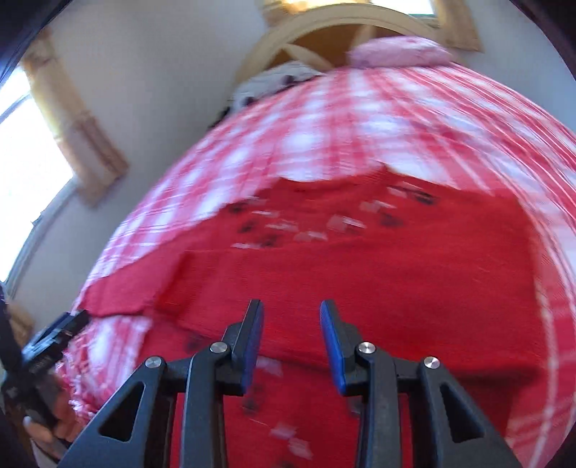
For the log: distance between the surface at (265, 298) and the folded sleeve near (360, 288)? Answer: 8.5 cm
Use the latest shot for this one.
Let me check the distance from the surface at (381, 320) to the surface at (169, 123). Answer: 209.3 cm
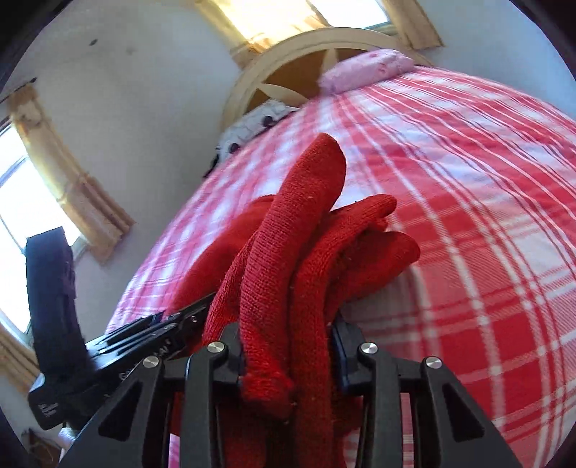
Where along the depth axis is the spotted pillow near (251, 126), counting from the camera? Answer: 119.7 cm
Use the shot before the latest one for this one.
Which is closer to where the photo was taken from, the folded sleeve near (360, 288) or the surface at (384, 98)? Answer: The folded sleeve near (360, 288)
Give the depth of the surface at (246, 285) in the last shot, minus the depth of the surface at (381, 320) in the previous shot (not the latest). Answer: -4.1 cm
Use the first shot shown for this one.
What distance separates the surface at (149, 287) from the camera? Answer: 29.1 cm
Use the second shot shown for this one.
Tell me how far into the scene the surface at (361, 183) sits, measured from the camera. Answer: 31.2 cm
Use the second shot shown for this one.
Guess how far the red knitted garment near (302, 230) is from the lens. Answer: 10.3 cm
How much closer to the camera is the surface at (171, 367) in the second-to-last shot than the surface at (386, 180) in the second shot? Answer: 21.8 cm
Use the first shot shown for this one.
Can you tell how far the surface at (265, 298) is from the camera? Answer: 19.5 cm
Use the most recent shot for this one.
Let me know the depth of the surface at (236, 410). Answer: 7.1 cm
